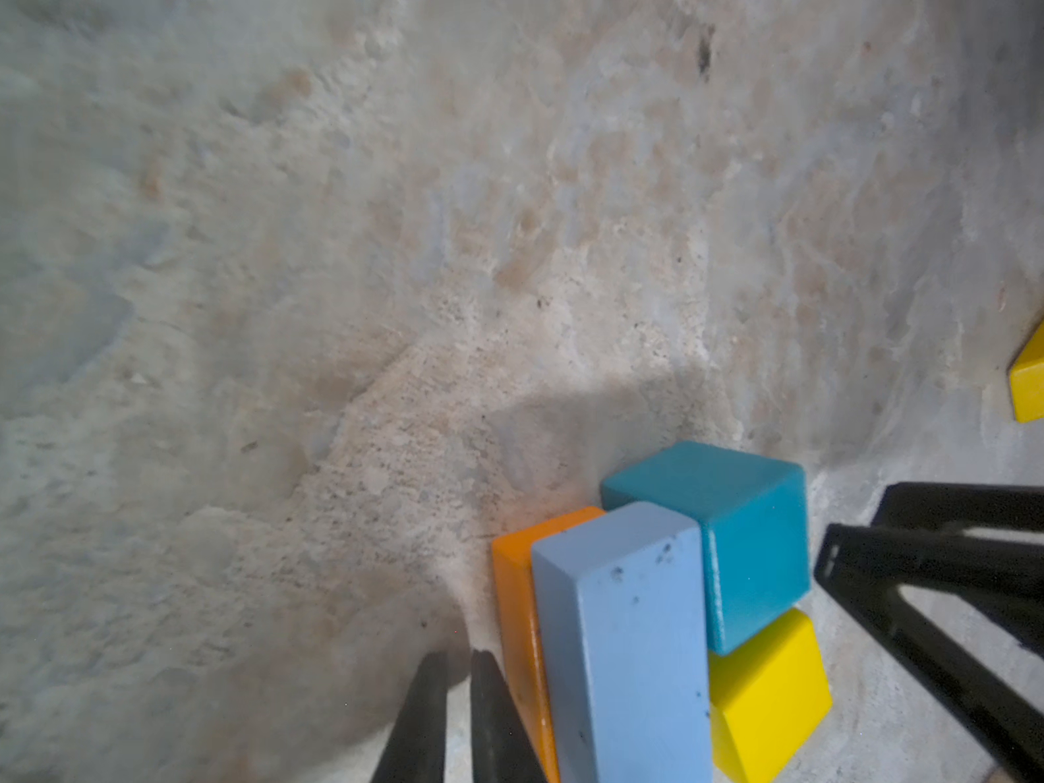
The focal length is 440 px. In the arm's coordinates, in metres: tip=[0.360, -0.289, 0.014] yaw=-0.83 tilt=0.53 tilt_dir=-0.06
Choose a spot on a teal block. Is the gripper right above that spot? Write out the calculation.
Teal block: pixel (739, 542)
Going straight down, the gripper lands at: (446, 664)
Gap right in the picture ≈ 0.049 m
Gap up in the picture ≈ 0.030 m
Picture right, in the arm's axes = (cos(yaw), sin(yaw)) = (cos(-0.83), sin(-0.83)) = (0.675, -0.738)
Picture up, in the arm's axes = (-sin(yaw), cos(yaw)) = (0.738, 0.675)
Move = gap right × picture right + gap up × picture up = 0.049 × (0.675, -0.738) + 0.030 × (0.738, 0.675) = (0.055, -0.016) m
Goal = tip + move = (0.360, -0.289) + (0.055, -0.016) = (0.415, -0.305) m
Distance to move = √(0.055² + (-0.016)²) = 0.057 m
Lined up (within 0.02 m)? 0.057 ≥ 0.02, so no
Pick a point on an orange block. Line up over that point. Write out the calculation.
Orange block: pixel (517, 617)
Going straight down, the gripper lands at: (446, 664)
Gap right in the picture ≈ 0.011 m
Gap up in the picture ≈ 0.014 m
Picture right, in the arm's axes = (cos(yaw), sin(yaw)) = (cos(-0.83), sin(-0.83)) = (0.675, -0.738)
Picture up, in the arm's axes = (-sin(yaw), cos(yaw)) = (0.738, 0.675)
Move = gap right × picture right + gap up × picture up = 0.011 × (0.675, -0.738) + 0.014 × (0.738, 0.675) = (0.018, 0.001) m
Goal = tip + move = (0.360, -0.289) + (0.018, 0.001) = (0.378, -0.288) m
Distance to move = √(0.018² + 0.001²) = 0.018 m
Lined up already (within 0.02 m)? 0.018 < 0.02, so yes
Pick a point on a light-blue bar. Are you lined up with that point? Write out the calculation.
Light-blue bar: pixel (630, 651)
Going straight down, the gripper lands at: (446, 664)
Gap right in the picture ≈ 0.023 m
Gap up in the picture ≈ 0.014 m
Picture right, in the arm's axes = (cos(yaw), sin(yaw)) = (cos(-0.83), sin(-0.83)) = (0.675, -0.738)
Picture up, in the arm's axes = (-sin(yaw), cos(yaw)) = (0.738, 0.675)
Move = gap right × picture right + gap up × picture up = 0.023 × (0.675, -0.738) + 0.014 × (0.738, 0.675) = (0.026, -0.008) m
Goal = tip + move = (0.360, -0.289) + (0.026, -0.008) = (0.386, -0.297) m
Distance to move = √(0.026² + (-0.008)²) = 0.027 m
Lined up (within 0.02 m)? 0.027 ≥ 0.02, so no
